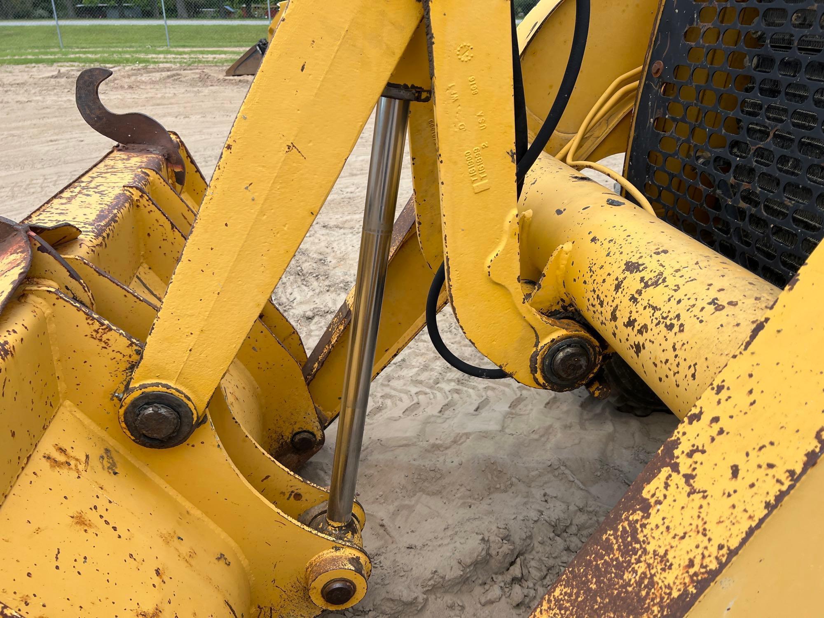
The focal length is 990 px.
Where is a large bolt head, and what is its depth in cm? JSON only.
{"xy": [568, 361], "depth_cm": 137.7}
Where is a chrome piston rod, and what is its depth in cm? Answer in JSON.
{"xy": [366, 300], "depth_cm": 137.3}
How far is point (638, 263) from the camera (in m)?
1.315
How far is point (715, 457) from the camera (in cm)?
102.3
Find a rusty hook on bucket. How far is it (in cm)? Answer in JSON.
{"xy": [124, 122], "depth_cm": 197.0}
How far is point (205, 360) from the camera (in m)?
1.238
